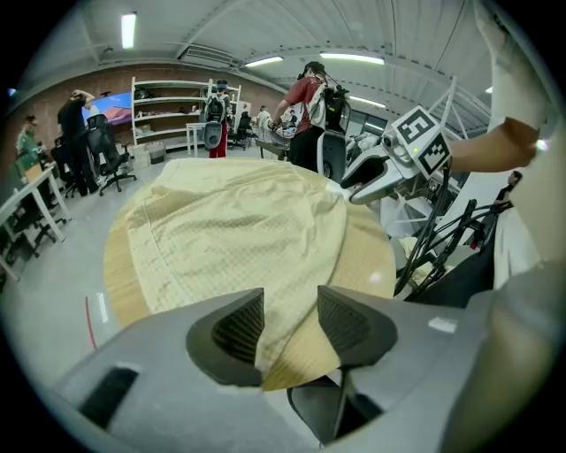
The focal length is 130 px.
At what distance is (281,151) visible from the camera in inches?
51.53

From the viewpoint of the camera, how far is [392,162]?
0.594 ft

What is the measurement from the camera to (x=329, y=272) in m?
0.206

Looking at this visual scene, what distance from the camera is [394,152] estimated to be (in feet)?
0.577

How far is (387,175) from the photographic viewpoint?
181mm

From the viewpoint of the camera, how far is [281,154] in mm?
1320

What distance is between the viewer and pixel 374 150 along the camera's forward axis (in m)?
0.217

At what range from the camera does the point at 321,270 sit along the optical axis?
20.7 centimetres

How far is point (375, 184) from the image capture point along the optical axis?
0.651 ft
